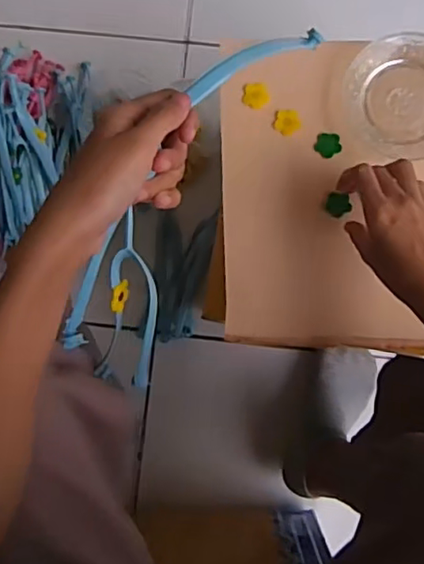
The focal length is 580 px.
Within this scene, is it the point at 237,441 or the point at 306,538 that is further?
the point at 237,441

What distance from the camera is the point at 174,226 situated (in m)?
0.755

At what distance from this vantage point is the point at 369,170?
0.461 metres

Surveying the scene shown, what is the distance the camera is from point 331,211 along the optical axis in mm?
531

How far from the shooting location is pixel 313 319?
1.727ft

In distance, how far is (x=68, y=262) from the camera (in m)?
0.316

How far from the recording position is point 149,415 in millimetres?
768

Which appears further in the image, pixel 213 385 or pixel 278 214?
pixel 213 385

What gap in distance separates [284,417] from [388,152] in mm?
359

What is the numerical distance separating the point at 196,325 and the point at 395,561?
38.3 centimetres

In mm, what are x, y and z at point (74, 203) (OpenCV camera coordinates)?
(-73, -42, 310)

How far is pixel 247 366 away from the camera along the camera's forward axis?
74.2 cm

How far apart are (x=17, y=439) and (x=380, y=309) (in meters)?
0.327

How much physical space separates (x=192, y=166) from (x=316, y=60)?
10.06 inches

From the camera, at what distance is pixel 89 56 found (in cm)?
77.9

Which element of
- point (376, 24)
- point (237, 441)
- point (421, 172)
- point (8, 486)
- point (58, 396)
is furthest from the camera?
point (376, 24)

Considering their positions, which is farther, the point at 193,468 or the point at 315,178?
the point at 193,468

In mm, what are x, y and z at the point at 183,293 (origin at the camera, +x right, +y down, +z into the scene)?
(-37, 15, 758)

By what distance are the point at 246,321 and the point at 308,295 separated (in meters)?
0.062

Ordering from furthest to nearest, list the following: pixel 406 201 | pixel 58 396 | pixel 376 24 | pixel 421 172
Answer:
pixel 376 24
pixel 421 172
pixel 406 201
pixel 58 396

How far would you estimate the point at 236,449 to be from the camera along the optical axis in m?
0.735

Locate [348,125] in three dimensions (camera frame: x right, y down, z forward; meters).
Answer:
(0.125, -0.143, 0.528)

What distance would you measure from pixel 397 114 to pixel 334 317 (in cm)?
19.4
